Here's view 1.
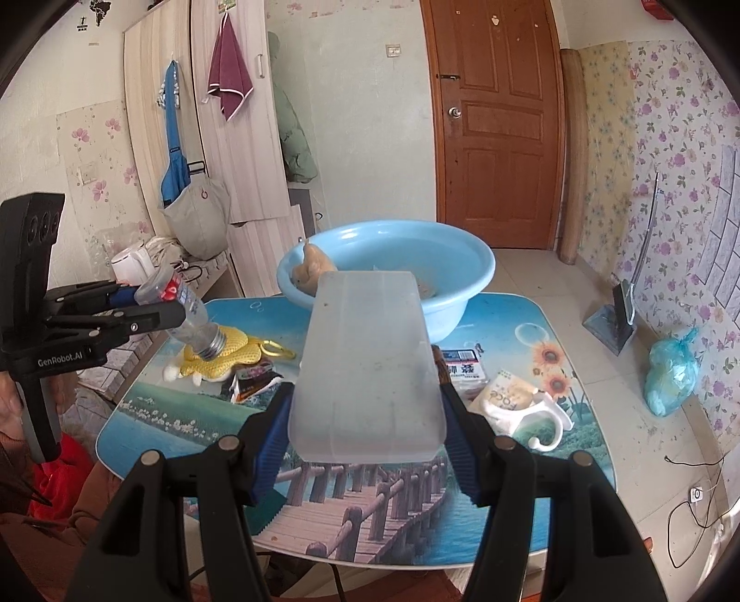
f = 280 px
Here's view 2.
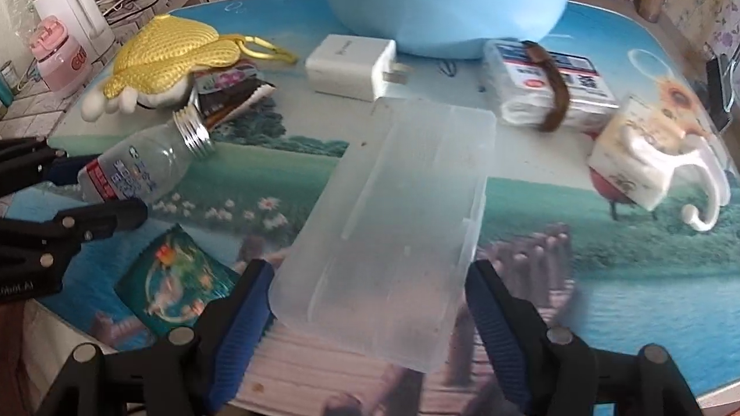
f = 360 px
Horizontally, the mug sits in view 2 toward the right.
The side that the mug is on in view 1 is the left.
